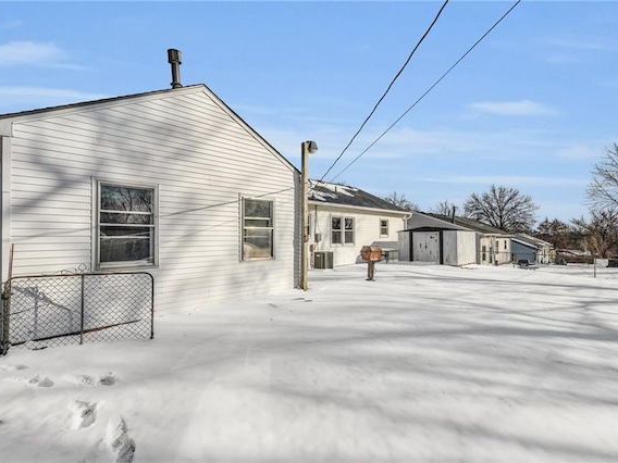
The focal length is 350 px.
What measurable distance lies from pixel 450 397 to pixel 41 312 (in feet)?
18.9

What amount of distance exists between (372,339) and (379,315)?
5.10 ft

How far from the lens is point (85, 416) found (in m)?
2.96

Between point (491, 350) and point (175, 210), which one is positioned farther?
point (175, 210)

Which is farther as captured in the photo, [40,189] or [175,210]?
[175,210]

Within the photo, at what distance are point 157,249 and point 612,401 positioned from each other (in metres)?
6.75

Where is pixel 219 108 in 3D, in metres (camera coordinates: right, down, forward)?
(-2.06, -2.82, 7.89)

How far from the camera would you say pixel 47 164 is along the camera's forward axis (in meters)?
5.26

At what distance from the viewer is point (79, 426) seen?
9.24ft

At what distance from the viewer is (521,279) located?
13171 millimetres

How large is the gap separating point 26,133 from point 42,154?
0.35 metres

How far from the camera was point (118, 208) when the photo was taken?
20.2 ft

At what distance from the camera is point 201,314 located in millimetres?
6718

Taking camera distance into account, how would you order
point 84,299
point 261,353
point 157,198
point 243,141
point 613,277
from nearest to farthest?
point 261,353 → point 84,299 → point 157,198 → point 243,141 → point 613,277

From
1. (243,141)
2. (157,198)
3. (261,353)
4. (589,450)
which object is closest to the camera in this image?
(589,450)

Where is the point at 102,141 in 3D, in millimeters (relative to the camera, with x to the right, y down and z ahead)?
(-3569, -1552, 5913)

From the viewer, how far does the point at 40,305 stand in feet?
17.0

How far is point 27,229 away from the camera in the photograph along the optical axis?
5046 mm

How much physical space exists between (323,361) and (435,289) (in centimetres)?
681

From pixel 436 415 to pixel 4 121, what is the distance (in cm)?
659

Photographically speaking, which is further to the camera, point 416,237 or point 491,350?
point 416,237

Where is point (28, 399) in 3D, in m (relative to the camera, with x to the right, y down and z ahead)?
(-2.66, 1.60, 3.23)

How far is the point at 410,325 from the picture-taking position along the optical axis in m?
5.90
